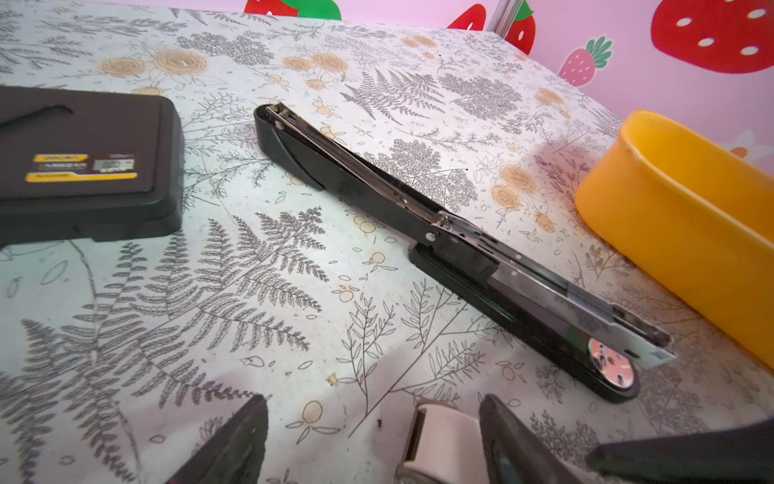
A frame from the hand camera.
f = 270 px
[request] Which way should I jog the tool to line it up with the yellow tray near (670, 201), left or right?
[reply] Right.
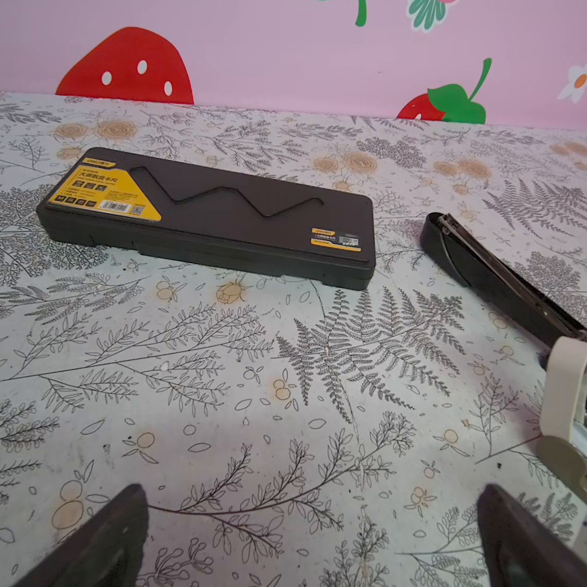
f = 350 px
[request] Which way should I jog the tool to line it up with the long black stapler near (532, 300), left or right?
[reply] Right.
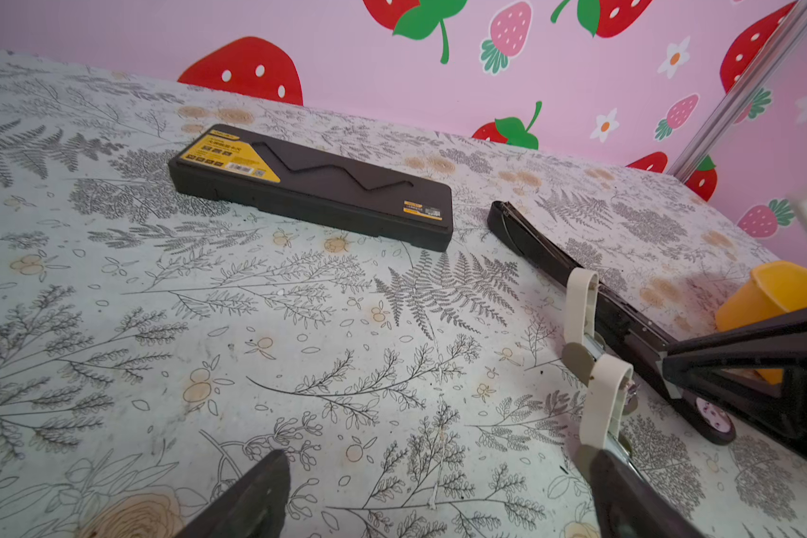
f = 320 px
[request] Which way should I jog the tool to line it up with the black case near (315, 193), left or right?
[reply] Left.
